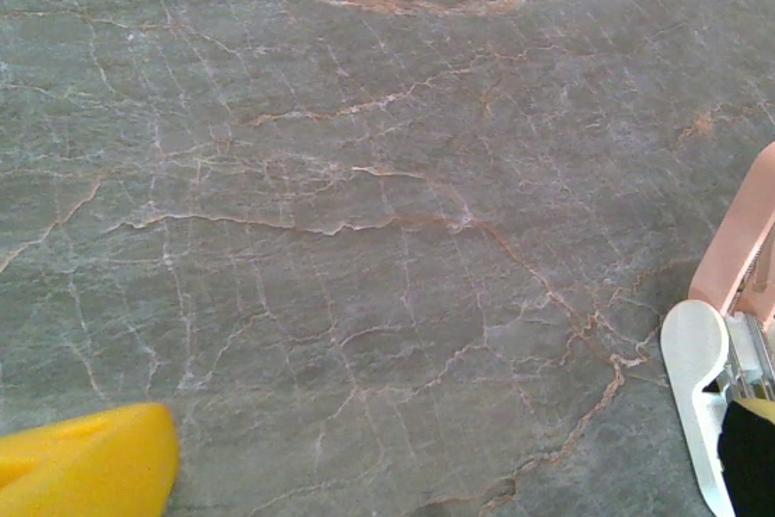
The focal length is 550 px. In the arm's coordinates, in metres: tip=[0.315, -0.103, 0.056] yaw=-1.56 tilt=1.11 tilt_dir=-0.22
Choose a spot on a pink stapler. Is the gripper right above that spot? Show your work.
Pink stapler: pixel (768, 226)
Spot straight below the gripper: (366, 479)
Error right in the picture ≈ 0.098 m
Error up in the picture ≈ 0.064 m
Picture right, in the arm's axes = (cos(yaw), sin(yaw)) = (cos(-1.56), sin(-1.56)) = (0.011, -1.000)
Picture up, in the arm's axes = (-sin(yaw), cos(yaw)) = (1.000, 0.011)
Move = error right · picture right + error up · picture up = 0.098 · (0.011, -1.000) + 0.064 · (1.000, 0.011) = (0.065, -0.097) m
New position = tip + move = (0.315, -0.103) + (0.065, -0.097) = (0.380, -0.200) m
Length of the move = √(0.065² + (-0.097)²) = 0.117 m
Lined up (within 0.02 m)? 0.117 ≥ 0.02, so no
